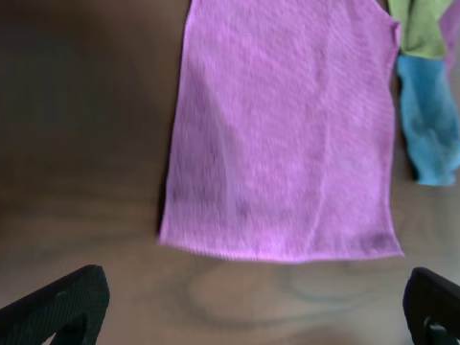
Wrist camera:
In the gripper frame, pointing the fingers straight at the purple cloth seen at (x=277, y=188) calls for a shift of 1.9 cm to the right and 4.3 cm down.
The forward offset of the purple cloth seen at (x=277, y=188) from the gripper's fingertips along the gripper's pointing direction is 13.9 cm.
